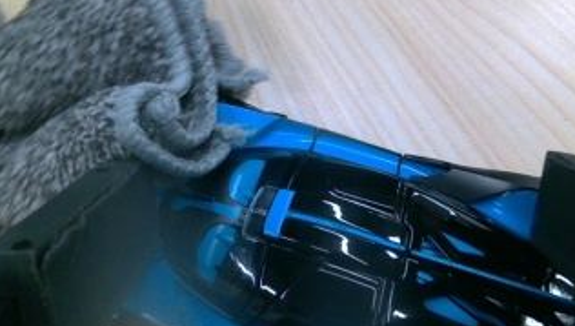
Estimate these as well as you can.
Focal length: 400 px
Question: Tell me how far into the scene the surface at (535,244) sits, measured from the camera. Measure in inches.
Answer: 3.4 inches

Question: Tell me how far into the scene the surface at (272,192) sits, measured from the camera. Measure in inches.
Answer: 3.7 inches

Question: Tell me how far into the scene the surface at (535,223) sits, measured from the camera. Measure in inches.
Answer: 3.5 inches

Question: Tell me how far into the scene the surface at (319,90) sits, measured from the camera. Measure in inches.
Answer: 5.8 inches

Question: Tell me how far into the scene the surface at (403,270) sits, measured from the camera. Measure in inches.
Answer: 3.2 inches

Question: Tell me how far into the scene the surface at (433,166) sits, measured from the camera. Measure in inches.
Answer: 4.0 inches

Question: Checking: how far is the surface at (28,64) from my camera right now? Measure in inches.
Answer: 4.4 inches

